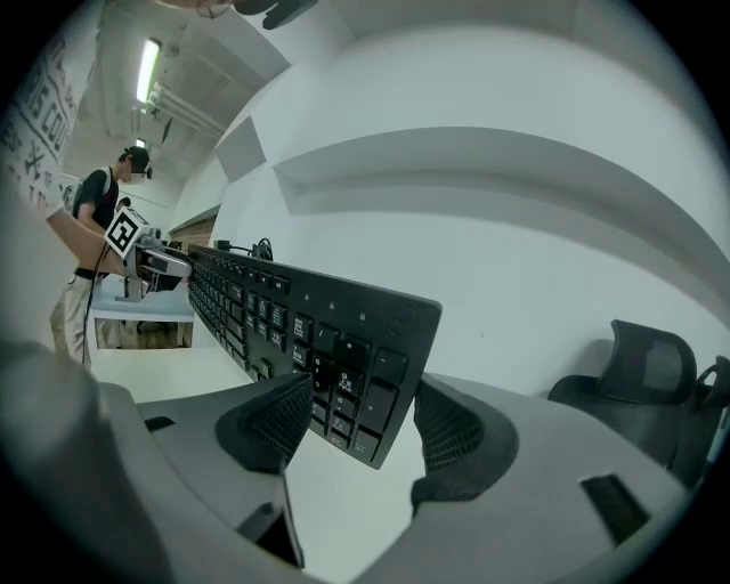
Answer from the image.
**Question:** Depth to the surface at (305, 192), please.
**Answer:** Approx. 67.2 cm.

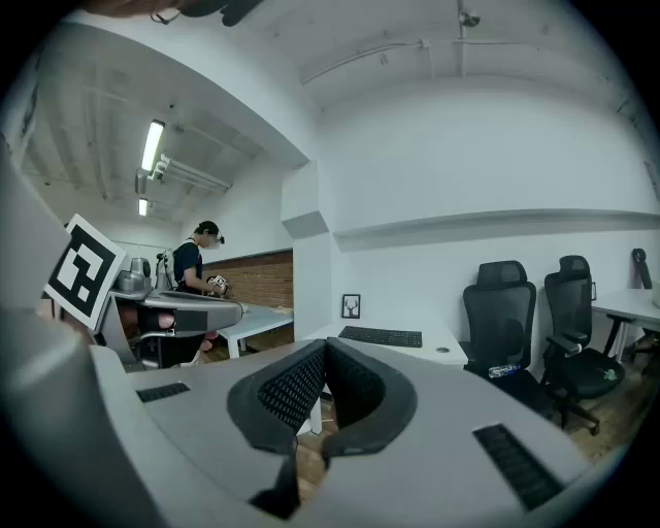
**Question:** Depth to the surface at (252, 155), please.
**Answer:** Approx. 222.2 cm.

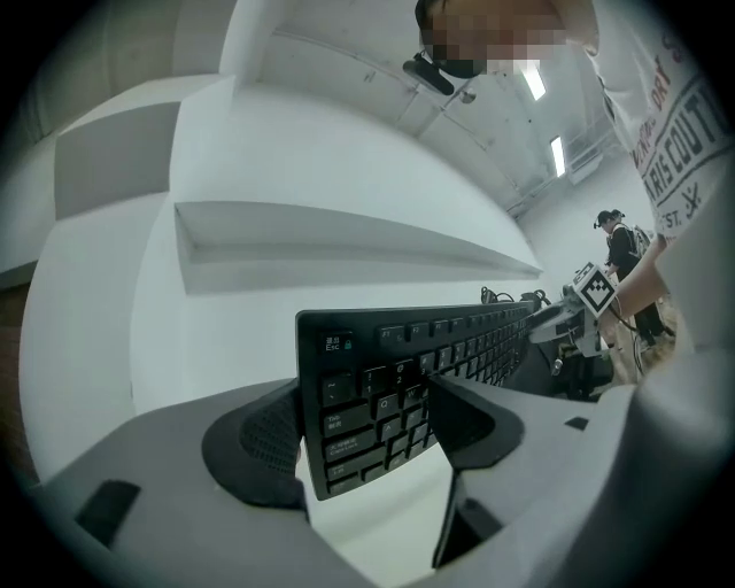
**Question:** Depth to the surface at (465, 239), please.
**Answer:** Approx. 79.0 cm.

